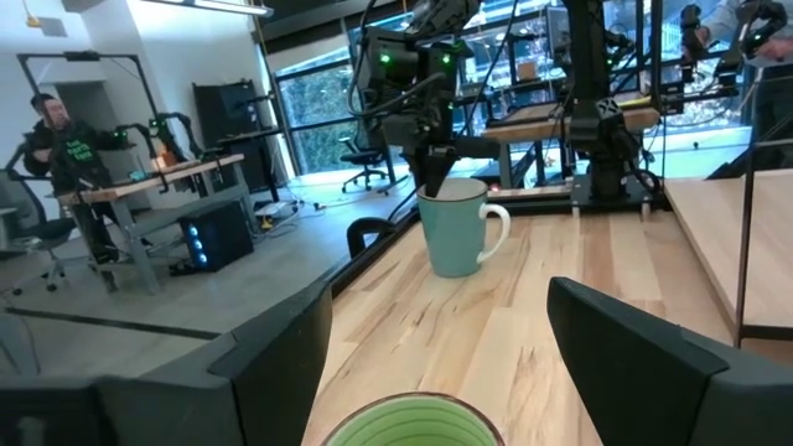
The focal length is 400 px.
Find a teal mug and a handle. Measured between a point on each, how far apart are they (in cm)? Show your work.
Teal mug: pixel (452, 211), depth ≈ 52.4 cm
Handle: pixel (497, 209), depth ≈ 56.7 cm
Difference in the image plane ≈ 6.9 cm
Depth difference = 56.7 - 52.4 = 4.3 cm
Distance = √(difference in the image plane² + depth difference²) = √(6.9² + 4.3²) = 8.1 cm
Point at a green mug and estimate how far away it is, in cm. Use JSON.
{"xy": [416, 419], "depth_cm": 20.4}
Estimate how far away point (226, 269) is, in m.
3.315
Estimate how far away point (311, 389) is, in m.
0.091
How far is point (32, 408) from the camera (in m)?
0.036
